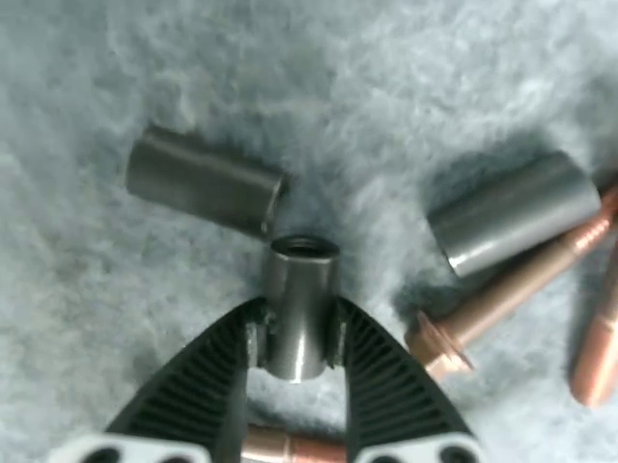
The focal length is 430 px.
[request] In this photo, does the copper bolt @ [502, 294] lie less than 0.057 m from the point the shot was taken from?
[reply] No.
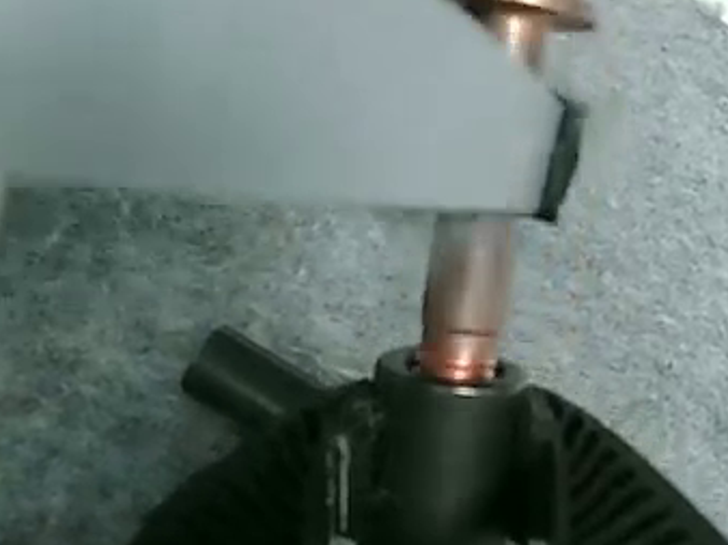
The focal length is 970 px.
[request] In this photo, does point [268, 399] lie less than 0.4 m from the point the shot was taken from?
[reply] Yes.
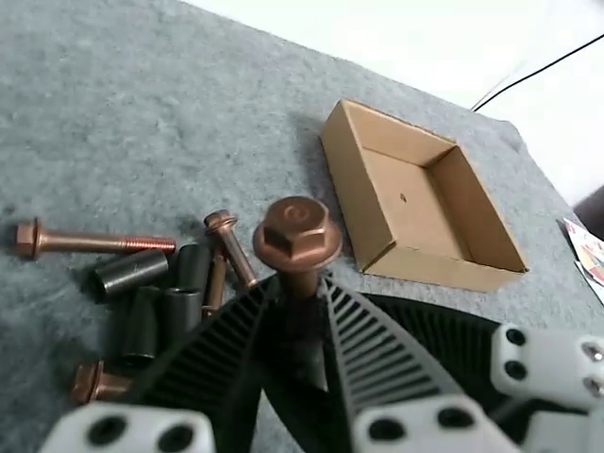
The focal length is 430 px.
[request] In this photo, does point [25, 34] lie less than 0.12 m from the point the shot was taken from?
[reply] No.
